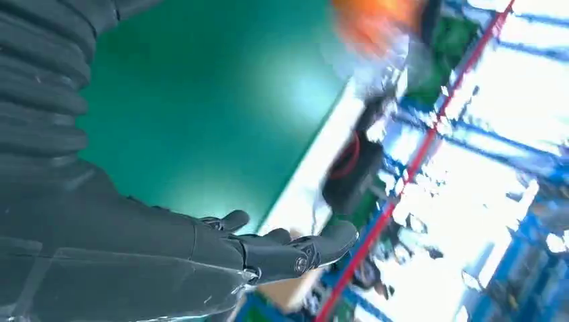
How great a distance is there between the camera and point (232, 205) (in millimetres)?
561

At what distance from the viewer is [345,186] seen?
928 mm

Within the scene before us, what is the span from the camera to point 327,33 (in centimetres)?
54.2

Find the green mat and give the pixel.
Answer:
(201, 114)

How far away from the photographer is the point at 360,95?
0.829 m
